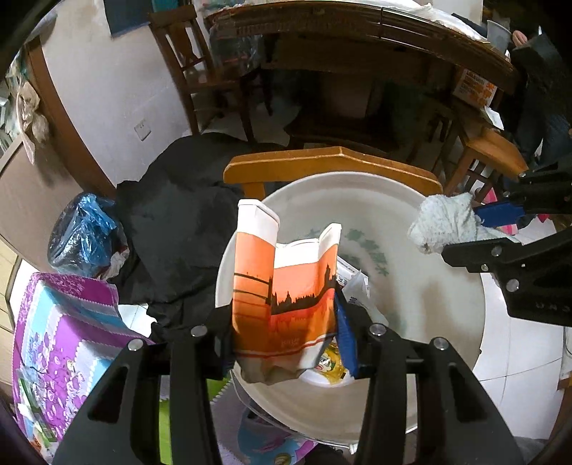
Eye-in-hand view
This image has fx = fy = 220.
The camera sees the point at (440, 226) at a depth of 12.5 centimetres.
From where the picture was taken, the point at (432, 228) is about 12.9 centimetres away.
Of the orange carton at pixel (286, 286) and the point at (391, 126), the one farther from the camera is the point at (391, 126).
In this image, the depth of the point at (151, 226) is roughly 69.3 centimetres.
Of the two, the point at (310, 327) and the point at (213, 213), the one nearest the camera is the point at (310, 327).
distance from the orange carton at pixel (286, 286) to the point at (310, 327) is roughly 2.9 centimetres
